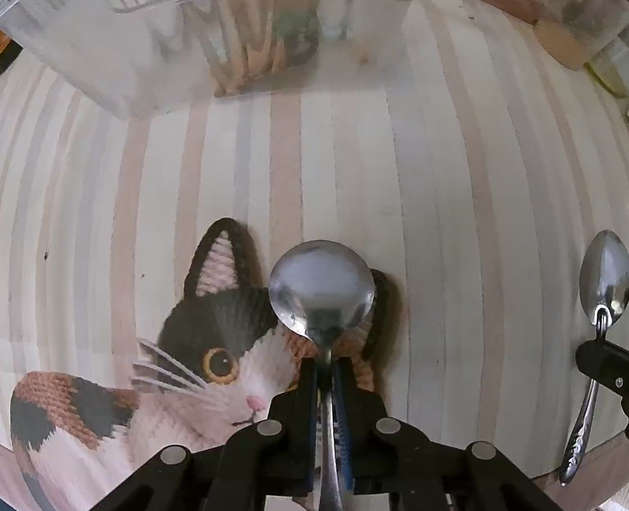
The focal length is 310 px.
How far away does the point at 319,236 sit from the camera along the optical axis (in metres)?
0.133

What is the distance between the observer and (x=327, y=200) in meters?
0.135

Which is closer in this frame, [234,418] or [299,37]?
[234,418]

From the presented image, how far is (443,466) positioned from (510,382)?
9.6cm

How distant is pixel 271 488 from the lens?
5.8cm

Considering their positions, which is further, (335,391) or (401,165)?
(401,165)

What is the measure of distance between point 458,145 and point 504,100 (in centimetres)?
5.7

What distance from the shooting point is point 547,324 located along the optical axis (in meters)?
0.127

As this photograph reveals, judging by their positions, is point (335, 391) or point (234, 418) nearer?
point (335, 391)

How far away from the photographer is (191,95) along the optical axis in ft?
0.471

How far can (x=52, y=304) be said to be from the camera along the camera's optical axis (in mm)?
128

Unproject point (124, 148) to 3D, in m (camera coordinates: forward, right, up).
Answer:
(0.140, -0.104, 0.062)

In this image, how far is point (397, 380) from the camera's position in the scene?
0.124 meters

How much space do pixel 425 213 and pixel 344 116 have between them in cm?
6.1

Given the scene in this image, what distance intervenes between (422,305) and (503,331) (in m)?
0.047

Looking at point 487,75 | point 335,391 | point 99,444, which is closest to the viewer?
point 335,391

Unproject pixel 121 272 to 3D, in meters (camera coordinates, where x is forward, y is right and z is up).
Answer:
(0.131, -0.095, -0.006)

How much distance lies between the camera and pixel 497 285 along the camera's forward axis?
0.426 ft

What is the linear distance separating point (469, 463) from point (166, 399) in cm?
12.8

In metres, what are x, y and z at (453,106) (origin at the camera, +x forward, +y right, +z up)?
(0.143, 0.074, 0.083)

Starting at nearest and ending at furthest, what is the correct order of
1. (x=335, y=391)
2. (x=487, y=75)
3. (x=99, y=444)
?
(x=335, y=391), (x=99, y=444), (x=487, y=75)

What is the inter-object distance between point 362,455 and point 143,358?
11.2 centimetres

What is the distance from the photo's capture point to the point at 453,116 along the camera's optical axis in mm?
142
